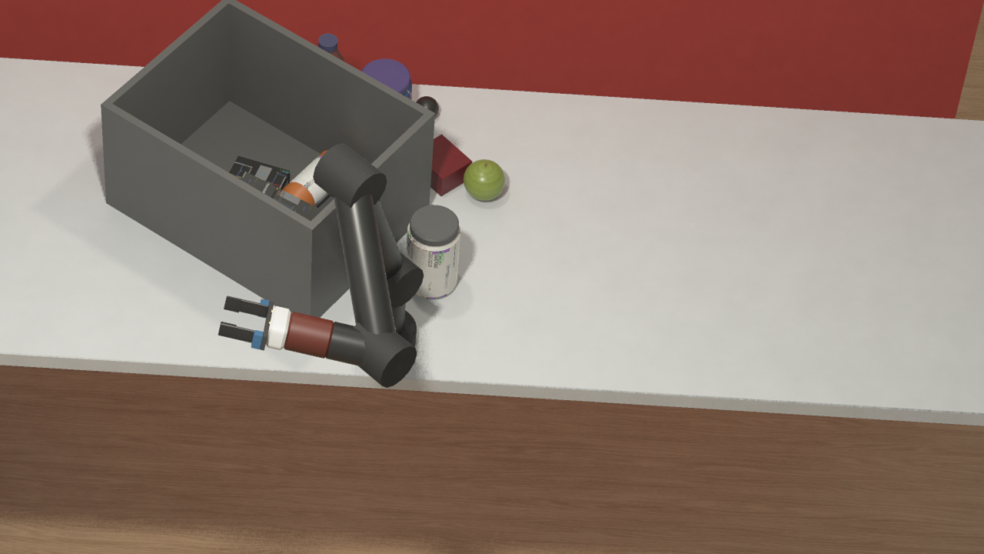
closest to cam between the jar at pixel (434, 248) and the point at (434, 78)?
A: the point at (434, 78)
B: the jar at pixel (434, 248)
B

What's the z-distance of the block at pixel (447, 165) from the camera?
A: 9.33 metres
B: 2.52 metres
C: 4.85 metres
C

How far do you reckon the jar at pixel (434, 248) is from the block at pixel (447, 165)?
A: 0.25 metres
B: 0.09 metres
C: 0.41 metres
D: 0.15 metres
A

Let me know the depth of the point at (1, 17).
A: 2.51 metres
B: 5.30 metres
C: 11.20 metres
B

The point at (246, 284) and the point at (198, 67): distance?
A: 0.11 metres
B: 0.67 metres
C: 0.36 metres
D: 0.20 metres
C

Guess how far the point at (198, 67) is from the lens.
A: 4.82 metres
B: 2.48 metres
A

